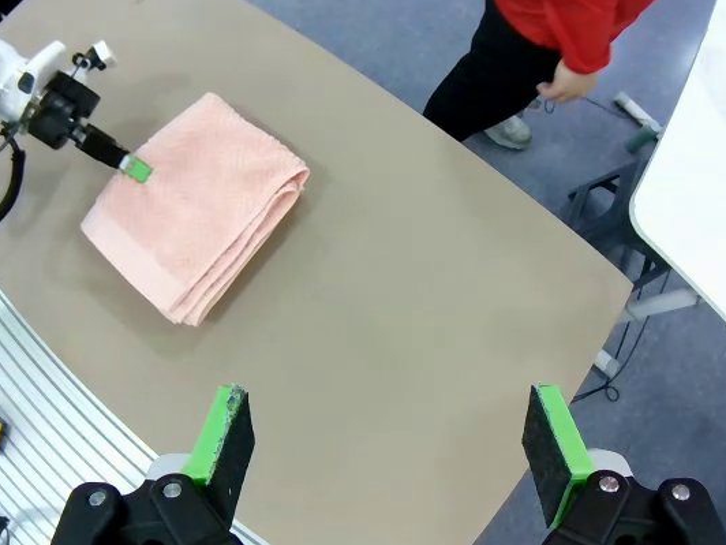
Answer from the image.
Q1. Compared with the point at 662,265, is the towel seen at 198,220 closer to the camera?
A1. Yes

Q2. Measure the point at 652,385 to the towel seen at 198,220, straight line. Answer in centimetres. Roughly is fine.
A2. 168 centimetres

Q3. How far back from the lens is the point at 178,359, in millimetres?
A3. It's roughly 604 millimetres from the lens.

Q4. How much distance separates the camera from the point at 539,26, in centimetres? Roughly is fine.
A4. 75 centimetres, roughly.

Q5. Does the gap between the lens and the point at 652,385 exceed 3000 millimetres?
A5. No

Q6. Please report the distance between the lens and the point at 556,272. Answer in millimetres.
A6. Approximately 672 millimetres.

